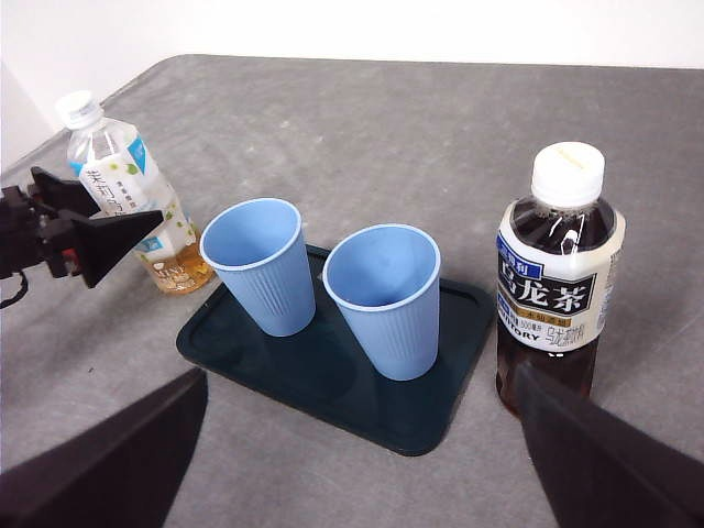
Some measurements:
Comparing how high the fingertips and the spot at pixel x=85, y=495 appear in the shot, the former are higher.
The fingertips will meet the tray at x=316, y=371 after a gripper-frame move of 4 cm to the left, 17 cm down and 25 cm forward.
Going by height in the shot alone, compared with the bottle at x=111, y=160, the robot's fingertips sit lower.
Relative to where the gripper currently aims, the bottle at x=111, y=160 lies 20 cm to the left and 0 cm up.
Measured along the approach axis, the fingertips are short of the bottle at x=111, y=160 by 31 cm.
